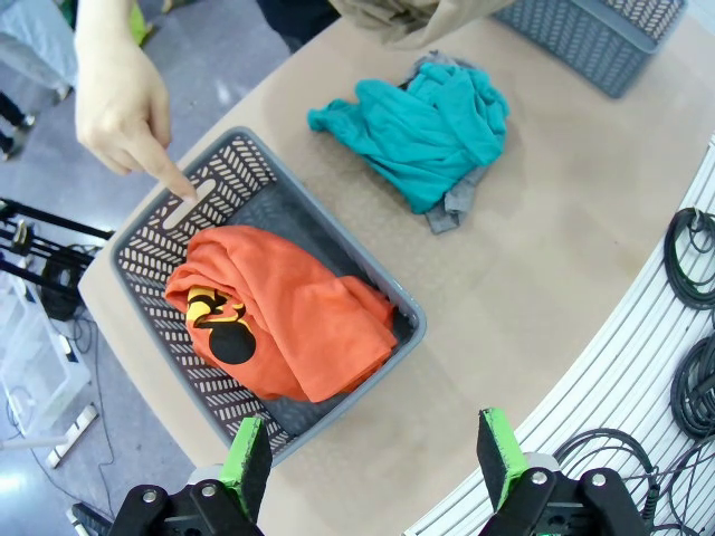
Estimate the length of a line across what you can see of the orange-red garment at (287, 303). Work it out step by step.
True size ~ 15.8 cm
Endpoints: (242, 384), (314, 256)
Size in the image = sqrt((314 - 242)**2 + (384 - 256)**2) = 147 px
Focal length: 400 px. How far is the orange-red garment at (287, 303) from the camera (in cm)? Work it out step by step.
Distance = focal length * true size / size in the image = 400 * 15.8 / 147 = 43.0 cm
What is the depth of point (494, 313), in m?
0.465
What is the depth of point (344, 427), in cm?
46.6
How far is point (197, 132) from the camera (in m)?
1.589
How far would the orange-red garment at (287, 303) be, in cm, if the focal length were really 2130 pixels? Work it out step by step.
Distance = focal length * true size / size in the image = 2130 * 15.8 / 147 = 228.9 cm
